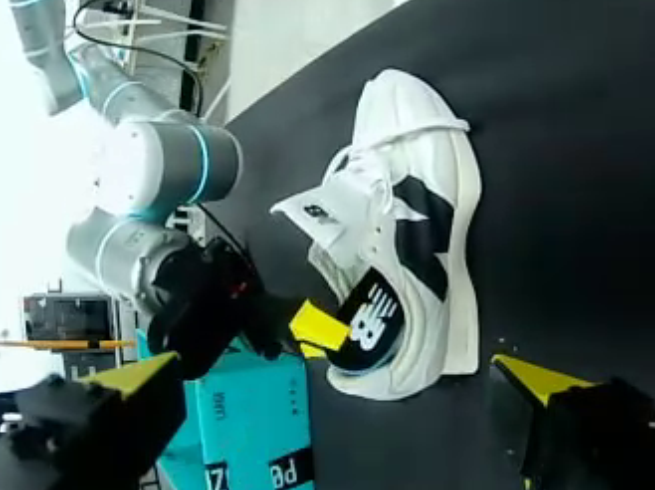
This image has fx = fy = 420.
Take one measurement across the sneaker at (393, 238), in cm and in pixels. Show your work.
True size ≈ 23.6 cm
Opposite edges: (354, 123), (440, 374)
Size in pixels = √((440 − 354)² + (374 − 123)²) = 265 px
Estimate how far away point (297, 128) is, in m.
0.59
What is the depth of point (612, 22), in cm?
23.8
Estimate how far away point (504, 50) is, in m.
0.32
